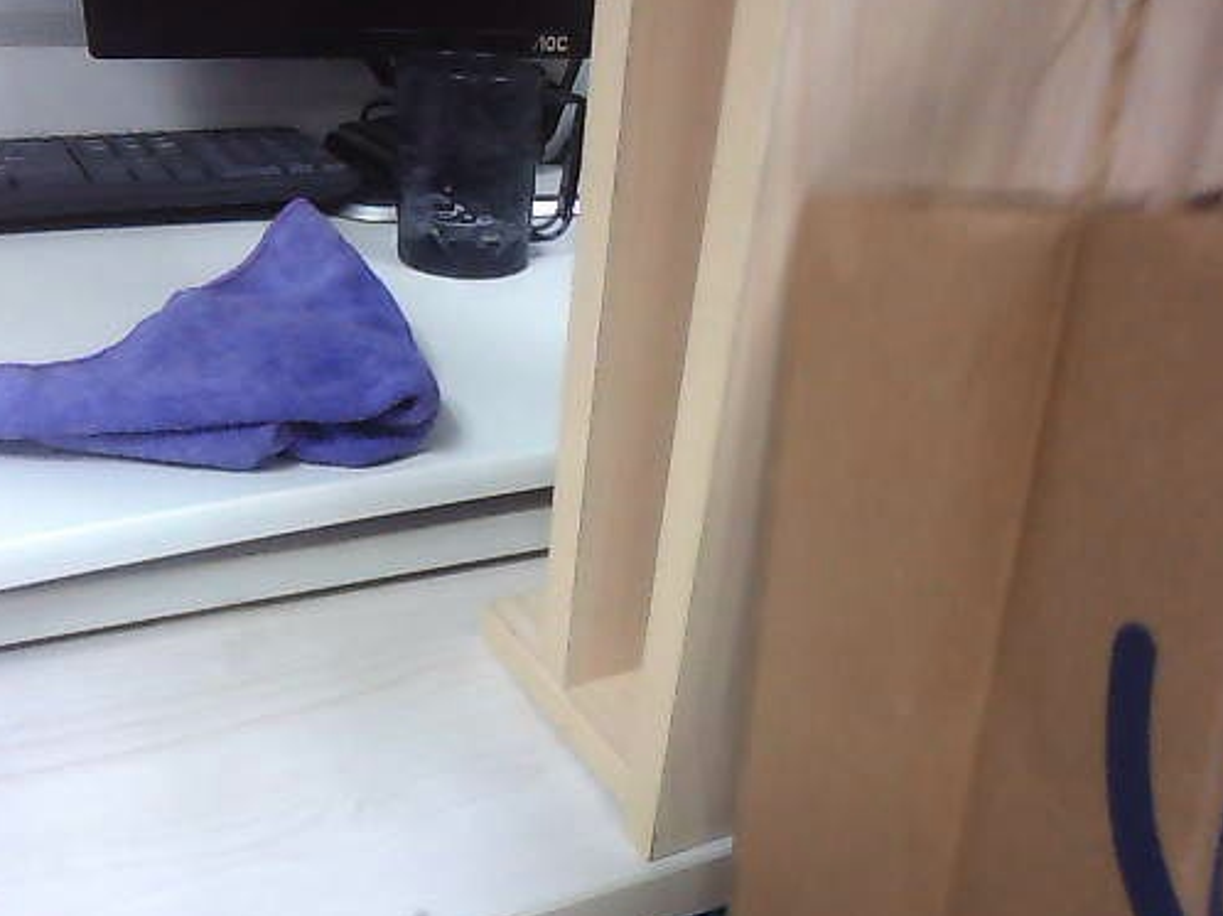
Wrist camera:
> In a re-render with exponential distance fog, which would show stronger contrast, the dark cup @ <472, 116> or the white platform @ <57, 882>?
The white platform.
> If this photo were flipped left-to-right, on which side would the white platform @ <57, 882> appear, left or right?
Right.
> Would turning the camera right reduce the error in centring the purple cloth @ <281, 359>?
No.
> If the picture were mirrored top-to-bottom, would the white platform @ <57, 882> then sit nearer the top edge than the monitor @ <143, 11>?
Yes.
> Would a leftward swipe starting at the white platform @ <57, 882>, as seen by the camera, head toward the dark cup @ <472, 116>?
No.
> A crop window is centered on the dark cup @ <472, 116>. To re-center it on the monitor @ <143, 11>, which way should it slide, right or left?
Left.
